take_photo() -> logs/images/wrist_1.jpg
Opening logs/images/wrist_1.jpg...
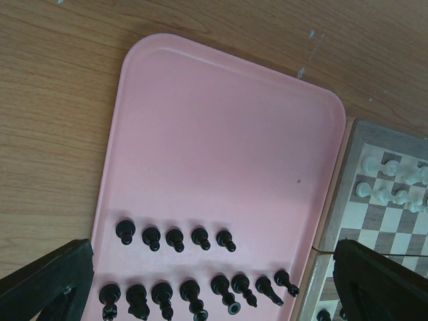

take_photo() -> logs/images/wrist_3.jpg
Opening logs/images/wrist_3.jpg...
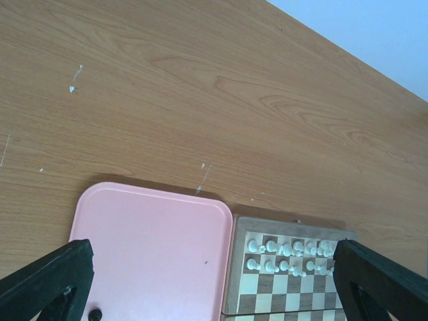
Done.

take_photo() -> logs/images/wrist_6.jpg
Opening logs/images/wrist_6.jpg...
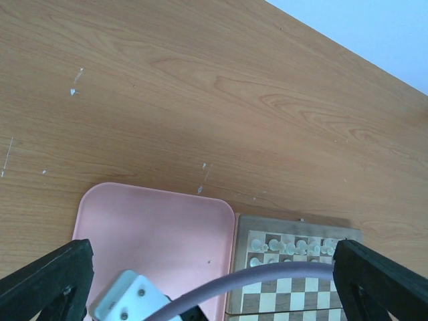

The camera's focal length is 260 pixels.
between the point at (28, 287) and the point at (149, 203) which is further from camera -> point at (149, 203)
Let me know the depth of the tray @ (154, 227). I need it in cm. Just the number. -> 35.9
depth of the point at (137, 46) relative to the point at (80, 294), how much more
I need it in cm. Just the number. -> 28.9
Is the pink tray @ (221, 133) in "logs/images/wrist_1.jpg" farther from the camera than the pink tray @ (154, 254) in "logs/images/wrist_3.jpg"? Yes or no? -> no
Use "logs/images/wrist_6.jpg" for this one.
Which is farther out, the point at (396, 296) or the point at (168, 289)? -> point at (168, 289)
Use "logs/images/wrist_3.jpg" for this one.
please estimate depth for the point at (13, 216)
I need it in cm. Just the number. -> 29.0
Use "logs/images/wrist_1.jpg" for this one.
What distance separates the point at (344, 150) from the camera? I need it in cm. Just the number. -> 26.5
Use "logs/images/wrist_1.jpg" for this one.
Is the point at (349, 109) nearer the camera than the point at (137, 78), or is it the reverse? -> point at (137, 78)
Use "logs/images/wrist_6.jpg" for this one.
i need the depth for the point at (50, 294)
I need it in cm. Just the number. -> 7.1
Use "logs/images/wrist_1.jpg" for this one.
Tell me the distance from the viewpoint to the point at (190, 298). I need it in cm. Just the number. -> 23.7
